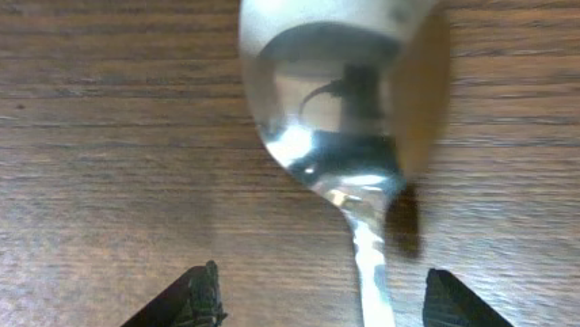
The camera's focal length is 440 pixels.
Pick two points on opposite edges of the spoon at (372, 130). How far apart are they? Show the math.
True span ≈ 4.0 cm
Opposite edges: (259, 130), (438, 130)
Apparent span = 438 - 259 = 179 px
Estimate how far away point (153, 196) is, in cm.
11.1
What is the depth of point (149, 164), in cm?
11.0
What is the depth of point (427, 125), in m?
0.098
